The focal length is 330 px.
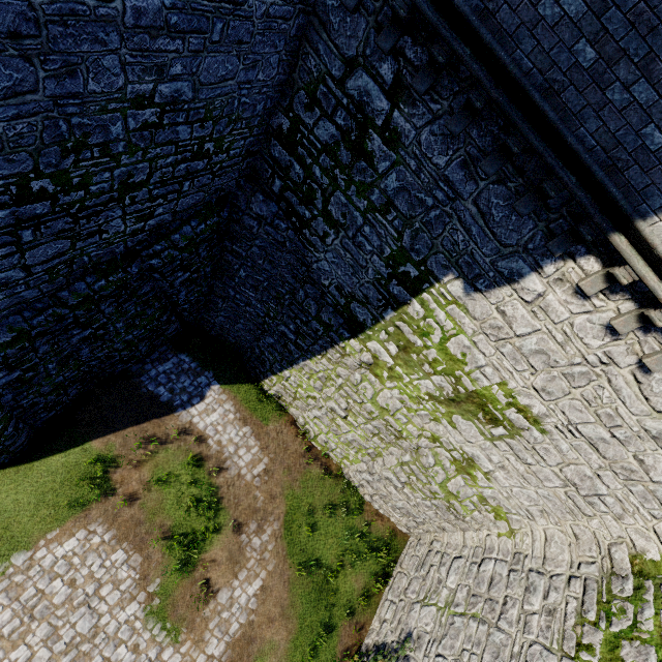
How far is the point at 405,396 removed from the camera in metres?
11.5

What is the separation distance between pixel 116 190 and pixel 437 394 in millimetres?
9975

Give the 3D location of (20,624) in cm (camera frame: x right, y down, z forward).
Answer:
(-864, 815, 920)

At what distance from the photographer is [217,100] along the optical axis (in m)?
6.80

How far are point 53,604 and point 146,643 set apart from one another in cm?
298

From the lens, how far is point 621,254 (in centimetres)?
563

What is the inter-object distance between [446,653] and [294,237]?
45.7ft

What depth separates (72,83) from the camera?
4637 millimetres

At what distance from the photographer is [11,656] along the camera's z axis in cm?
895

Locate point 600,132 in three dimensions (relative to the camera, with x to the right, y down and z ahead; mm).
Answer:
(3997, -2938, 4910)

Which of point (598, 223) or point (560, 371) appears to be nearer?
point (598, 223)

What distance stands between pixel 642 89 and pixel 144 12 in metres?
6.87

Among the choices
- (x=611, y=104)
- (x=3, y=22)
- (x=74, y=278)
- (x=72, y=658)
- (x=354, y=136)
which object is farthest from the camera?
(x=72, y=658)

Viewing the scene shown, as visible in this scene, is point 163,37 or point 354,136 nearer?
point 163,37

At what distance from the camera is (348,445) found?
14219 millimetres

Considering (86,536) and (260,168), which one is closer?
(260,168)

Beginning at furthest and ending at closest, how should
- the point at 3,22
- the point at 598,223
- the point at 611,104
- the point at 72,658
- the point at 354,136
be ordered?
the point at 72,658 > the point at 354,136 > the point at 598,223 > the point at 611,104 > the point at 3,22

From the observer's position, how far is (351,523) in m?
14.4

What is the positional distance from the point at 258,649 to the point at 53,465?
9217mm

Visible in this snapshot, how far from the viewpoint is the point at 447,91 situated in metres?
6.12

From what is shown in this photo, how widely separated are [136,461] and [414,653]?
11.5 m

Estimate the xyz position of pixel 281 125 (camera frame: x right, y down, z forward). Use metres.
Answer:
(-1.26, -5.28, 8.52)

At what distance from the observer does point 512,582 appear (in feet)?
35.1
